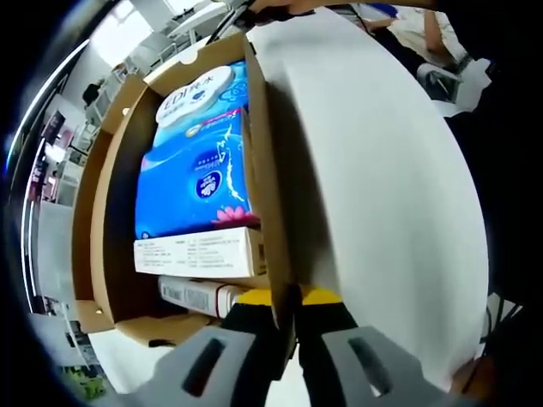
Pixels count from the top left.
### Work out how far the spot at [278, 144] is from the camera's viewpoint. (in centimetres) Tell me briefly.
About 18.0 cm.

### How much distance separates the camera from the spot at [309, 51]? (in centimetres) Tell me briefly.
Somewhere near 21.9 cm.

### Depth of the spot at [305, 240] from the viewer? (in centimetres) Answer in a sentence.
The depth is 14.8 cm.

